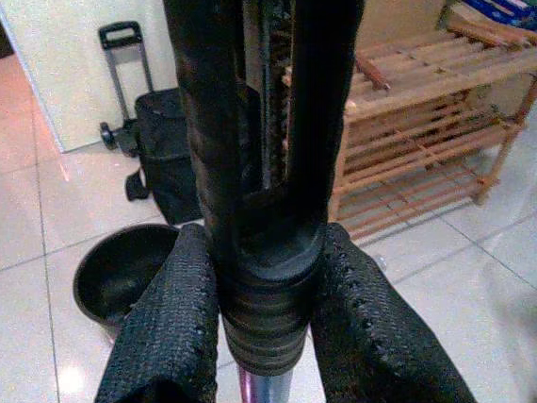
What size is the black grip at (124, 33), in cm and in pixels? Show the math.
True size ≈ 14.0 cm
Edges: (100, 38), (141, 30)
Size in pixels = √((141 - 100)² + (38 - 30)²) = 42 px
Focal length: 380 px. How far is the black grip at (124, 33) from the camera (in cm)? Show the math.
Distance = focal length · true size / size in pixels = 380 · 14.0 / 42 = 126.7 cm
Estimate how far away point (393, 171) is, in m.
0.865
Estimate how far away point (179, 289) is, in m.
0.068
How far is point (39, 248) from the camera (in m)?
1.116
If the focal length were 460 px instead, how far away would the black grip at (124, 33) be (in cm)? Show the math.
Distance = focal length · true size / size in pixels = 460 · 14.0 / 42 = 153.3 cm
